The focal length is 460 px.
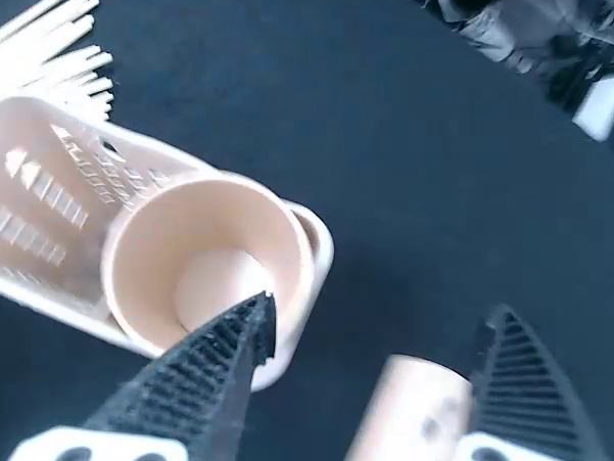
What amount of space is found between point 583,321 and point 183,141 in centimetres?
34.7

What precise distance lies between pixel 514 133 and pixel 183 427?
0.392 m

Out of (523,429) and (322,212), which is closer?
(523,429)

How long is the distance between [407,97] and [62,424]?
0.347 meters

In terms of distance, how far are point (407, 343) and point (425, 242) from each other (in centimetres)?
7.9

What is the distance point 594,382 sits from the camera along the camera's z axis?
14.52 inches

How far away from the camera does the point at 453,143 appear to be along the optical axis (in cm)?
38.7

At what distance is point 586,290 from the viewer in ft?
1.258

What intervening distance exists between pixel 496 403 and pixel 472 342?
28.4 centimetres

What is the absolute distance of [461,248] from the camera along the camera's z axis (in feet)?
1.212

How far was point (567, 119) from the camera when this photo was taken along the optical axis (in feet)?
1.353

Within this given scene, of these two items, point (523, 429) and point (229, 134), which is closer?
point (523, 429)

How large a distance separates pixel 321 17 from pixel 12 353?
339mm

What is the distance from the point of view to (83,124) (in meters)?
0.191

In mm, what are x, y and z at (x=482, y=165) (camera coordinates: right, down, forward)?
(147, -55, 388)

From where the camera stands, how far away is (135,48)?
355mm

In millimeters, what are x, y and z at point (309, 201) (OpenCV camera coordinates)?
(2, -22, 353)

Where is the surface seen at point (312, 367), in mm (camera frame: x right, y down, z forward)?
(4, 97, 328)

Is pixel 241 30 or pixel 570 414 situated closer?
pixel 570 414

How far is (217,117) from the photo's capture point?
355 mm

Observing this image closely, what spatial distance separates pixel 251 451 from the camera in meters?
0.312
